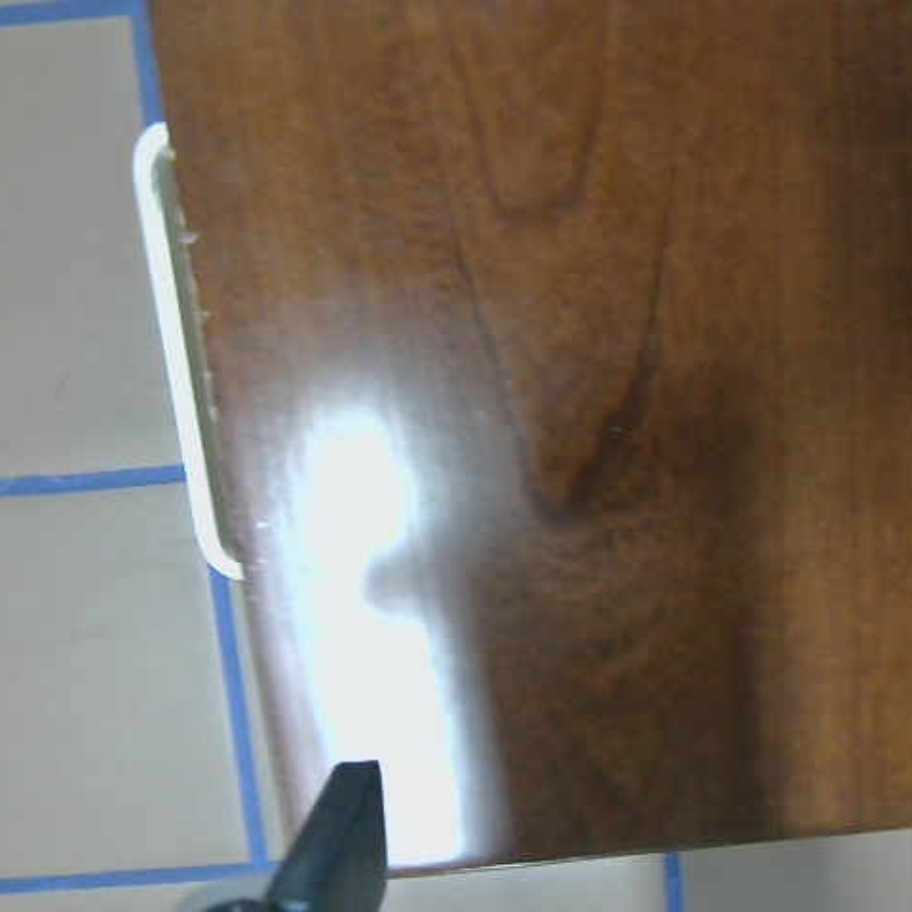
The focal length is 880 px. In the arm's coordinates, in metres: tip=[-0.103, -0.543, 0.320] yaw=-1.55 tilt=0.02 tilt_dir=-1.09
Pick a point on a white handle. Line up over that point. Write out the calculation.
White handle: pixel (168, 312)
Where the gripper would land: (611, 603)
Gap right in the image ≈ -0.171 m
Gap up in the image ≈ 0.101 m
Image right, in the arm's axes = (cos(yaw), sin(yaw)) = (cos(-1.55), sin(-1.55)) = (0.021, -1.000)
Image up, in the arm's axes = (-sin(yaw), cos(yaw)) = (1.000, 0.021)
Move = gap right × image right + gap up × image up = -0.171 × (0.021, -1.000) + 0.101 × (1.000, 0.021) = (0.097, 0.173) m
Goal = tip + move = (-0.103, -0.543) + (0.097, 0.173) = (-0.006, -0.370) m
Length of the move = √(0.097² + 0.173²) = 0.198 m
Lined up before moving (within 0.02 m)? 0.198 ≥ 0.02, so no
